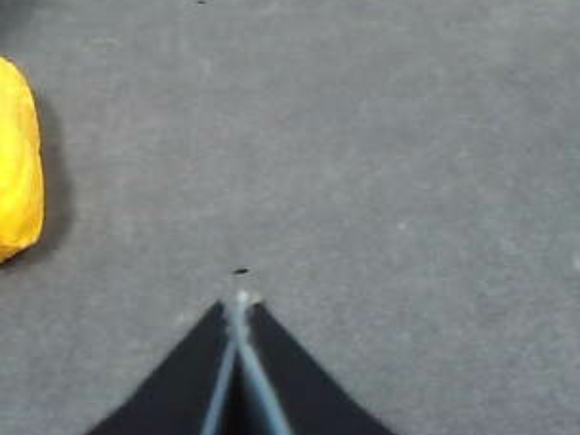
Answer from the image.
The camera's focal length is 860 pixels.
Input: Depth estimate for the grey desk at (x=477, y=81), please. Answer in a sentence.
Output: The camera is 43.0 centimeters from the grey desk at (x=477, y=81).
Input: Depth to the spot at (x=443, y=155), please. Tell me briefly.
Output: About 37.7 centimeters.
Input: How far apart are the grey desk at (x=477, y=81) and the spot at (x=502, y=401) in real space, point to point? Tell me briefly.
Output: About 20.3 centimeters apart.
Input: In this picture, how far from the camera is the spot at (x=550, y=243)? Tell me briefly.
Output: Roughly 33.2 centimeters.
